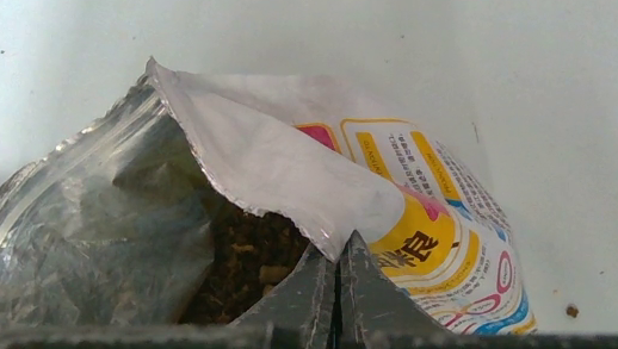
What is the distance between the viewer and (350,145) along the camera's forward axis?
0.204 meters

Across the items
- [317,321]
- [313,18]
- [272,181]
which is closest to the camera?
[317,321]

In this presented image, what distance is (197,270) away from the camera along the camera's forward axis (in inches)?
11.95

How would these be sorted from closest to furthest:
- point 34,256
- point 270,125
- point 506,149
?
1. point 270,125
2. point 34,256
3. point 506,149

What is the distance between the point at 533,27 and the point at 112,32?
480 mm

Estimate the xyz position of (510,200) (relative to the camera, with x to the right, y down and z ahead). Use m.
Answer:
(0.180, 0.024, 0.449)

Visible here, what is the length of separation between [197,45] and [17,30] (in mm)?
236

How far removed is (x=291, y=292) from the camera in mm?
98

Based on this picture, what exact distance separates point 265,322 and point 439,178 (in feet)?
0.454

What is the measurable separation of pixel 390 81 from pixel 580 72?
193mm

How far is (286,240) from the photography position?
0.341 meters

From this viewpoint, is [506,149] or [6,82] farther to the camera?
[6,82]

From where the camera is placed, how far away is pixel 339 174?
16.1cm

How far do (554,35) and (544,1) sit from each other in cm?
5.1

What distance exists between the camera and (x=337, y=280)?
10.8cm

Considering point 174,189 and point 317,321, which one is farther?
point 174,189

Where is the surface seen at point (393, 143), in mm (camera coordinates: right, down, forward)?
(35, -13, 211)

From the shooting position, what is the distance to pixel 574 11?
54.5 centimetres

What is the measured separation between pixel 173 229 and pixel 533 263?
29.9 centimetres

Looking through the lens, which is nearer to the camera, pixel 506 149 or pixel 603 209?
pixel 603 209

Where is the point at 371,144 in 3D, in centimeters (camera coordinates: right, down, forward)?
(2.6, -1.2, 20.8)

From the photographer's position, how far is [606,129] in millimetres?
471

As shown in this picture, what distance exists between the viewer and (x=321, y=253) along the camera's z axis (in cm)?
12.5
